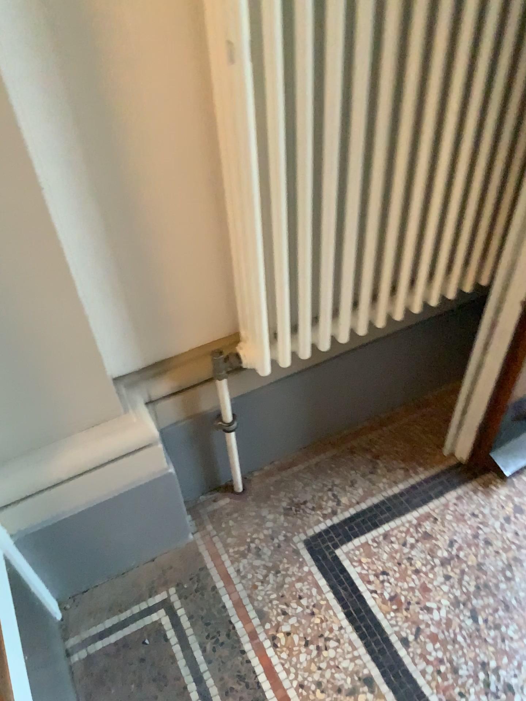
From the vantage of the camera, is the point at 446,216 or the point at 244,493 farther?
the point at 244,493

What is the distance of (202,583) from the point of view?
1276 millimetres

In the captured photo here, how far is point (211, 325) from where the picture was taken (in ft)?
3.89

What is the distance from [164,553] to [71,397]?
516 millimetres

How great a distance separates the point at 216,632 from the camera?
1.20 m

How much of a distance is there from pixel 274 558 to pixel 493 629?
1.55 feet

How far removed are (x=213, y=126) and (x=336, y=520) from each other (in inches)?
36.5

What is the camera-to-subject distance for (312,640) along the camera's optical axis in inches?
46.6

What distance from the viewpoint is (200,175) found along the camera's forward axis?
3.15ft

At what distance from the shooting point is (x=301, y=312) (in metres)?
1.10

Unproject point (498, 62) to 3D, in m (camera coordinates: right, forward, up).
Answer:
(0.38, 0.94, 0.45)

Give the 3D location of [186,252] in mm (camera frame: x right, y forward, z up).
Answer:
(-136, 1048, 165)

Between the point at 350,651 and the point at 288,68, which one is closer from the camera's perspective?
the point at 288,68

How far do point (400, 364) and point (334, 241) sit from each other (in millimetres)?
573

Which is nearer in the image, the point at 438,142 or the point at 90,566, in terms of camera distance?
the point at 438,142

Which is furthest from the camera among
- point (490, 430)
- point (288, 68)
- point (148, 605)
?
point (490, 430)

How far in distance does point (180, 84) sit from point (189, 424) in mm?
698

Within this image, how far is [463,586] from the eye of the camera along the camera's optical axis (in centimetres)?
125

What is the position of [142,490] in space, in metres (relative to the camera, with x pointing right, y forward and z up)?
(-0.24, 1.16, -0.29)

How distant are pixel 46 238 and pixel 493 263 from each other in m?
0.89

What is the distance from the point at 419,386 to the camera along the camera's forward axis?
161cm

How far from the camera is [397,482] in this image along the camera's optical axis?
1446mm

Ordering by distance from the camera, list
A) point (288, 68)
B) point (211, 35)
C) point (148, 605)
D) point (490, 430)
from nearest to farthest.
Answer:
point (211, 35)
point (288, 68)
point (148, 605)
point (490, 430)
